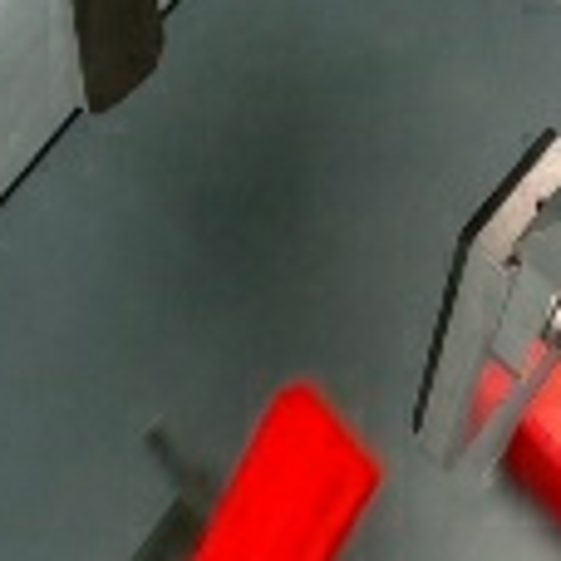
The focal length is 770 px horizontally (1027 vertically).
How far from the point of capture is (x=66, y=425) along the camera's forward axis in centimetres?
38.1

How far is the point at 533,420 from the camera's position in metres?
0.31

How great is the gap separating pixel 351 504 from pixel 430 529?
0.361 feet

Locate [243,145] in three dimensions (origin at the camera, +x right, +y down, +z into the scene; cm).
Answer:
(-2.1, -5.4, 42.4)

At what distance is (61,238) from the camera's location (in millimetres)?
416

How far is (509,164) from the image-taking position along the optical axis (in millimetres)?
406

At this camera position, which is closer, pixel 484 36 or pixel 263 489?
pixel 263 489

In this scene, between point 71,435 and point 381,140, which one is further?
point 381,140

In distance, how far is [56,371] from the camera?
39.1cm

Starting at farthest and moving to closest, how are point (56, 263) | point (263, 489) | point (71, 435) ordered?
1. point (56, 263)
2. point (71, 435)
3. point (263, 489)

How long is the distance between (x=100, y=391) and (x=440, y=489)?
0.17 meters

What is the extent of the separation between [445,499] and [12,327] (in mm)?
231

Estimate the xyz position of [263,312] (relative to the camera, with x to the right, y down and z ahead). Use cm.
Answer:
(-0.9, 1.3, 39.2)

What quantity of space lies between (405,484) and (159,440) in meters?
0.12

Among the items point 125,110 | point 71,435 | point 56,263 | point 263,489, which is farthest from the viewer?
point 125,110

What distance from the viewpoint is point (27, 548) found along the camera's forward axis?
362mm

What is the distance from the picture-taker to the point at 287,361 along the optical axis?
0.38 meters

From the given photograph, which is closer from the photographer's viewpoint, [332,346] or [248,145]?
[332,346]

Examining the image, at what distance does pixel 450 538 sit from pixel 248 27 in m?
0.24

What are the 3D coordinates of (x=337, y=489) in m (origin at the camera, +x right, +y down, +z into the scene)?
(0.019, 0.053, 0.258)

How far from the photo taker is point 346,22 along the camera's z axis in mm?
444

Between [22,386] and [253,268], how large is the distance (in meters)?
0.13

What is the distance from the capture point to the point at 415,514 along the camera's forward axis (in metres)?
0.35
